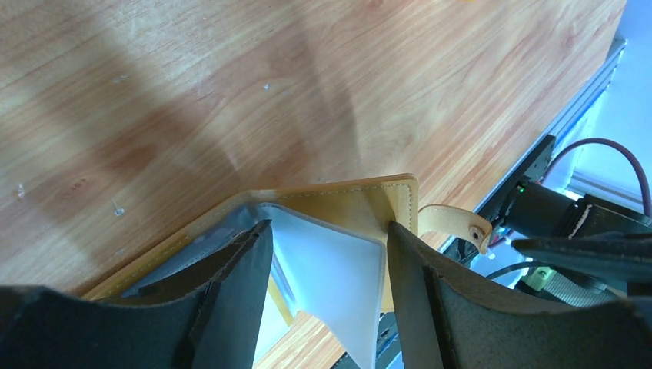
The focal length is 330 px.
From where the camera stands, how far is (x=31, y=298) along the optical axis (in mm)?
33

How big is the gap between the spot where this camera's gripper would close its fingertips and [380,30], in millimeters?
95

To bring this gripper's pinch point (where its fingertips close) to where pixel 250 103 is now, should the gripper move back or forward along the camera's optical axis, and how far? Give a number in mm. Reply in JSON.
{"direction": "back", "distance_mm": 22}

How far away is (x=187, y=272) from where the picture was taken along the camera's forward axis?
0.282ft

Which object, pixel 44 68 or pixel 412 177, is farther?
pixel 412 177

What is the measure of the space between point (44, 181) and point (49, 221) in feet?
0.044

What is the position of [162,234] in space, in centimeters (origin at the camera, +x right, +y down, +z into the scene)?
(-6.5, 1.8, 12.7)

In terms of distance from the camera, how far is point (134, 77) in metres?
0.098

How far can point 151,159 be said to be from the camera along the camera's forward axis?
0.112 meters

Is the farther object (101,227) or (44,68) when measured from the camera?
(101,227)

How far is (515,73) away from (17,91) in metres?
0.314

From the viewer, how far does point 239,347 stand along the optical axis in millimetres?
95

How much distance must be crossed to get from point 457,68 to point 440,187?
0.336 feet

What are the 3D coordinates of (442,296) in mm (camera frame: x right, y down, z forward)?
(25, 25, 76)

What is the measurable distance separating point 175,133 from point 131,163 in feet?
0.056

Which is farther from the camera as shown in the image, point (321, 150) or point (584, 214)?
point (584, 214)

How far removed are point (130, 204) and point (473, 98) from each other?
0.232 metres

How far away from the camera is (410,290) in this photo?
104mm

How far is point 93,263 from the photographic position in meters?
0.114

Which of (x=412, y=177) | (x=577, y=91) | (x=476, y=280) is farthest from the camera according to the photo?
(x=577, y=91)

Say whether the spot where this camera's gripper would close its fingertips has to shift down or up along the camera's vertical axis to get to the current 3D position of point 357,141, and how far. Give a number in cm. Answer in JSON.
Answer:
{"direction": "up", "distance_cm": 4.3}

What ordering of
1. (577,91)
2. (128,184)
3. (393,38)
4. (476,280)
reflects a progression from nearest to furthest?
(476,280) < (128,184) < (393,38) < (577,91)

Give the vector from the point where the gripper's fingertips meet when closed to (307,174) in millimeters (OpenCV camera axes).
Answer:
(-11, -24, 17)

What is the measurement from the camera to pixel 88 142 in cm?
9.8

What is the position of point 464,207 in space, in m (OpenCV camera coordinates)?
(0.138, 0.020, 0.345)

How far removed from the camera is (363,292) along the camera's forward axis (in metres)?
0.136

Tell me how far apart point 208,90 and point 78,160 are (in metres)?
0.045
